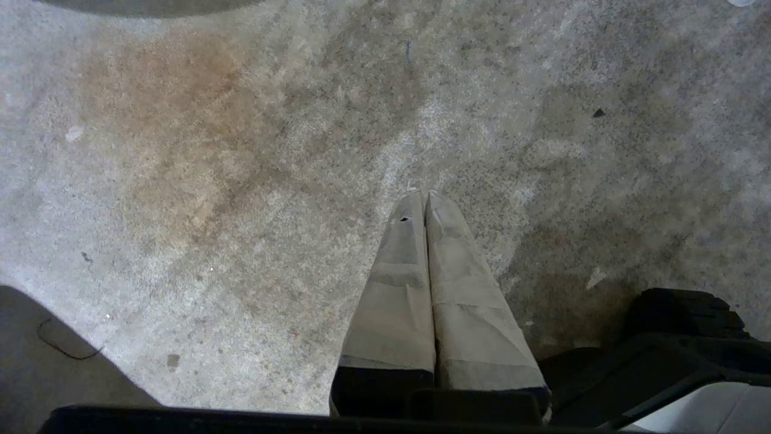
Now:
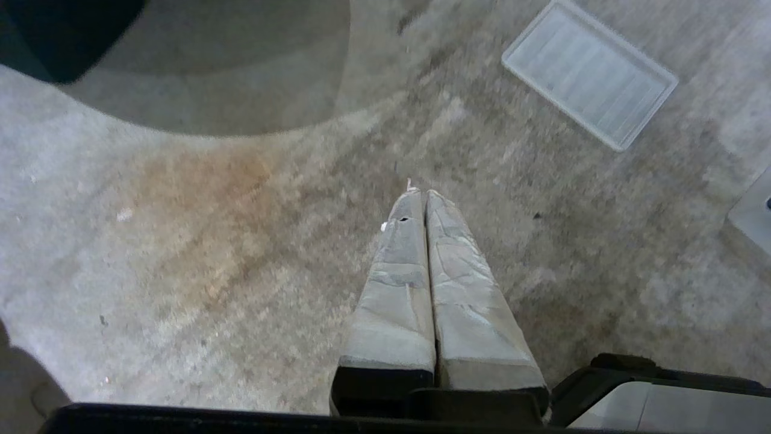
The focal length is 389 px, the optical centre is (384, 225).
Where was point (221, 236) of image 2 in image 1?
[195, 156]
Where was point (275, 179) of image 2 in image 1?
[250, 76]
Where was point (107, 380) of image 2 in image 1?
[109, 316]
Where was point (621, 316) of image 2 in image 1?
[688, 238]
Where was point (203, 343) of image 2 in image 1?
[199, 278]
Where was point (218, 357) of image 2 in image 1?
[217, 292]
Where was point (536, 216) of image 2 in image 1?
[597, 113]
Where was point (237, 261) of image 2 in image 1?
[219, 186]
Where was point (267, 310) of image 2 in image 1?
[263, 241]
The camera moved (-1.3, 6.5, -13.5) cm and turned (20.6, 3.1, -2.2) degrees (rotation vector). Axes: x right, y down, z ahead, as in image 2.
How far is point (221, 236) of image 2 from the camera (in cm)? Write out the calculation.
In image 1: (195, 156)
Lens distortion: small
Without the rotation = (195, 156) rotated by (-20.6, -3.1, 2.2) degrees = (169, 290)
Parallax in y = 290 - 236 = 54 px
Pixels from centre = 290 - 225 = 65 px
Depth = (focal length * move down - pixels from centre * move ahead) / parallax = (389 * 6.5 - 65 * (-13.5)) / 54 = (2528.5 - (-877.5)) / 54 = 3406 / 54 = 63.1 cm
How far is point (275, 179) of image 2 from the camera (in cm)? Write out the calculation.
In image 1: (250, 76)
Lens distortion: small
Without the rotation = (250, 76) rotated by (-20.6, -3.1, 2.2) degrees = (239, 216)
Parallax in y = 216 - 179 = 37 px
Pixels from centre = 216 - 225 = -9 px
Depth = (focal length * move down - pixels from centre * move ahead) / parallax = (389 * 6.5 - (-9) * (-13.5)) / 37 = (2528.5 - 121.5) / 37 = 2407 / 37 = 65.1 cm
